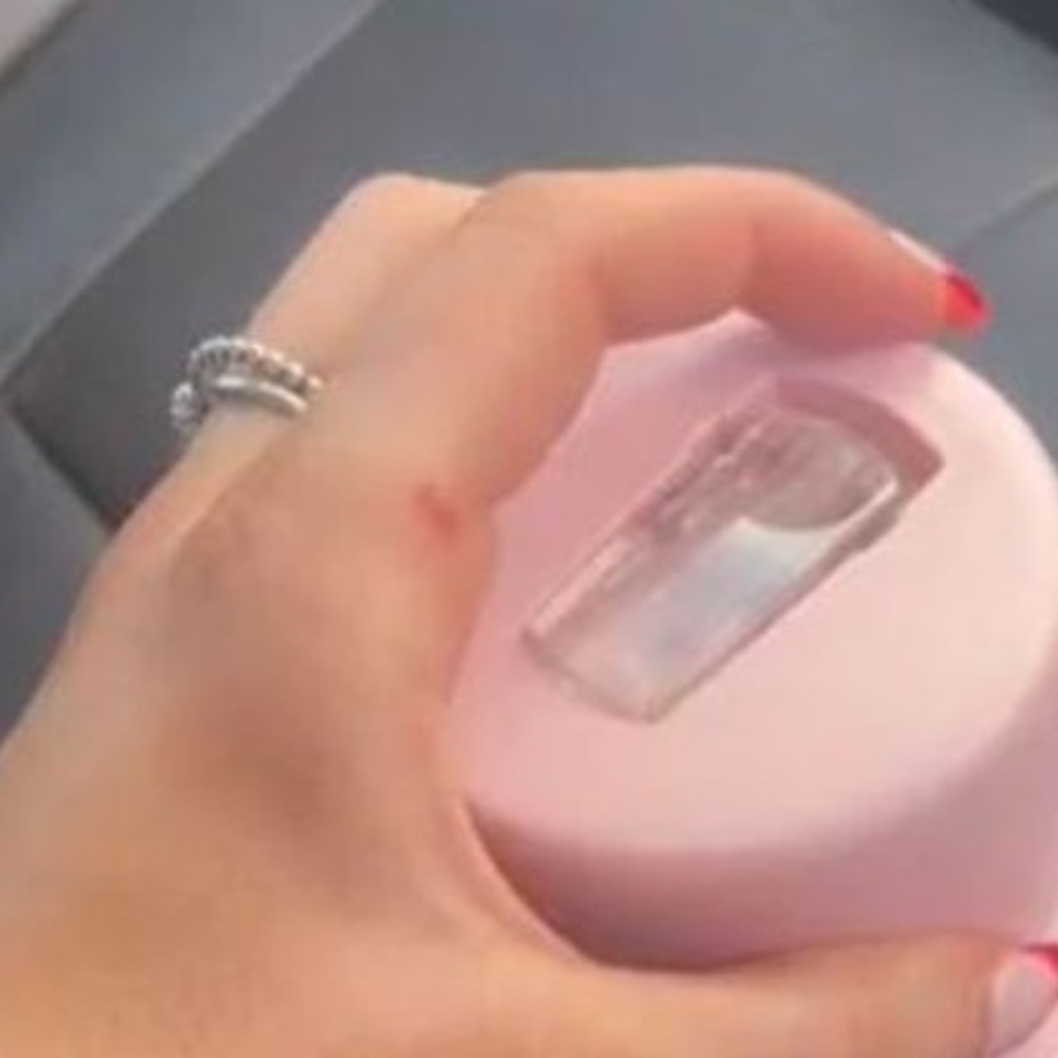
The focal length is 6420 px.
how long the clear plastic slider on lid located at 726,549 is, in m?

0.050 m

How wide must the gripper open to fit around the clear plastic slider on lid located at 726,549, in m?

0.021 m

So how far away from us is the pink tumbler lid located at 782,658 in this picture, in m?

0.750 m

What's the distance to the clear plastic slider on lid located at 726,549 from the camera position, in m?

0.769 m

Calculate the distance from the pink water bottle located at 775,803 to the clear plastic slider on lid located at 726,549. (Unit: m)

0.044 m

